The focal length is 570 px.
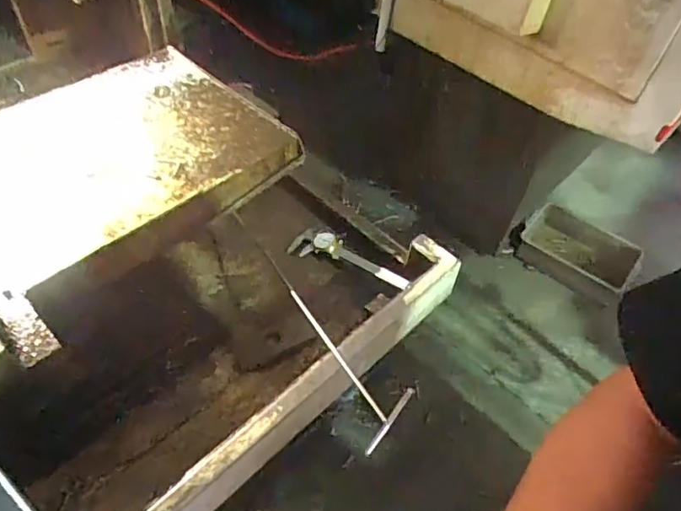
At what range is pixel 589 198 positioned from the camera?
2.007 metres

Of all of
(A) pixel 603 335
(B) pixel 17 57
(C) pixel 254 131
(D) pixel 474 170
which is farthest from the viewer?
(D) pixel 474 170

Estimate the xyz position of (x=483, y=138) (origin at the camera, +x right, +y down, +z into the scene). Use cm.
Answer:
(44.2, -36.1, 175.5)

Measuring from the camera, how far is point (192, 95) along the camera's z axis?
85.3 cm

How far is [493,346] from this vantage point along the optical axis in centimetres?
165.4

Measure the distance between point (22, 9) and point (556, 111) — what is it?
3.625 ft

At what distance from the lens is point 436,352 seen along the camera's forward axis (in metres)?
1.619

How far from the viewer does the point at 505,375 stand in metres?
1.608

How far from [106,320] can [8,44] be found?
665 mm

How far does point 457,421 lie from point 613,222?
107.6 centimetres

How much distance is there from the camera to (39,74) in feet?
3.739

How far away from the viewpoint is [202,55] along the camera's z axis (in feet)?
6.877

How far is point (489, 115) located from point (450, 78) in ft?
0.708

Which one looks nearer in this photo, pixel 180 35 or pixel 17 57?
pixel 17 57

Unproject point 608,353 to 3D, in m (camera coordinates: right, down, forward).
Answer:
(0.771, 0.282, 1.631)

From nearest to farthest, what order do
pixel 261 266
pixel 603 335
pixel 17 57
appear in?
pixel 261 266 → pixel 17 57 → pixel 603 335

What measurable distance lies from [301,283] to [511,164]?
48.45 inches

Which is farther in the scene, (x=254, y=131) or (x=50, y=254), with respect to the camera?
(x=254, y=131)

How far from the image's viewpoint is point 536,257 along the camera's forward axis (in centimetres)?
176.0

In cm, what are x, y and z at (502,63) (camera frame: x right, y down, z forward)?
(35.2, -41.5, 122.9)

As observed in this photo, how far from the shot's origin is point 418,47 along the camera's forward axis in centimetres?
147.5

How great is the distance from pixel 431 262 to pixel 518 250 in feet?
3.350
